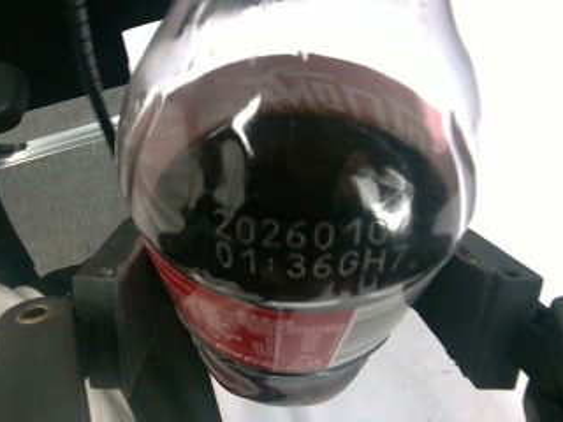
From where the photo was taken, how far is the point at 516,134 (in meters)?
0.272

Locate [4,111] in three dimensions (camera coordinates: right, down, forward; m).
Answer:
(-0.202, -0.073, 0.262)

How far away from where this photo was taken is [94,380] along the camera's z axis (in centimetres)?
7.3

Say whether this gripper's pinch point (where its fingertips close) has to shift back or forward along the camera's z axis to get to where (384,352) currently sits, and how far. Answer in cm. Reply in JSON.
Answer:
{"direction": "forward", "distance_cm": 7.8}

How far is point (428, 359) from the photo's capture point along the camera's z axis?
18.8 cm

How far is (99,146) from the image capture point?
121.3cm

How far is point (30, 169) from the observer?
1173mm

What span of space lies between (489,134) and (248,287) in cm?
26.5

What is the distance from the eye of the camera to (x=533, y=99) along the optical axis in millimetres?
292

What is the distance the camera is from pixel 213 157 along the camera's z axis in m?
0.060

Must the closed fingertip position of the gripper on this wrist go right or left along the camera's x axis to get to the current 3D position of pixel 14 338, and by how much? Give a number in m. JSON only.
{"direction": "left", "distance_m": 0.043}

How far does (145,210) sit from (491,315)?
7.0 cm

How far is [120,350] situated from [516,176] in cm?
25.6

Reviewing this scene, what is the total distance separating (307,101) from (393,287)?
0.035 metres

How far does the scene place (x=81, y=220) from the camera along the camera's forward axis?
104.0cm

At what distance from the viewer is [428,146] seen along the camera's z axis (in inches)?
2.49

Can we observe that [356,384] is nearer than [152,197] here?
No

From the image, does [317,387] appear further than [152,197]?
Yes

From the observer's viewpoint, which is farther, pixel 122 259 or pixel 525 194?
pixel 525 194

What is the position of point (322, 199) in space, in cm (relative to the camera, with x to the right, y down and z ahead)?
(0.6, -0.2, 5.9)

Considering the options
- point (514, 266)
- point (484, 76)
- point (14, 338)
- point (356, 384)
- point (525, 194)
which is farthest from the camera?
point (484, 76)

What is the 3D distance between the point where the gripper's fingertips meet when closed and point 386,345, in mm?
112

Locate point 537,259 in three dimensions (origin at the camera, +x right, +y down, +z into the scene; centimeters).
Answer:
(13.7, 2.6, 21.6)

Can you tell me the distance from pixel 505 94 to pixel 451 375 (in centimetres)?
21.8

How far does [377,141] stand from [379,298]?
27mm

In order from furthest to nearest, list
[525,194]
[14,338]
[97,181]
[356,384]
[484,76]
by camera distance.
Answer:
1. [97,181]
2. [484,76]
3. [525,194]
4. [356,384]
5. [14,338]

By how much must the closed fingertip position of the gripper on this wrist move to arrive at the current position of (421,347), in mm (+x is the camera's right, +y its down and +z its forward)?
(68, 60, 79)
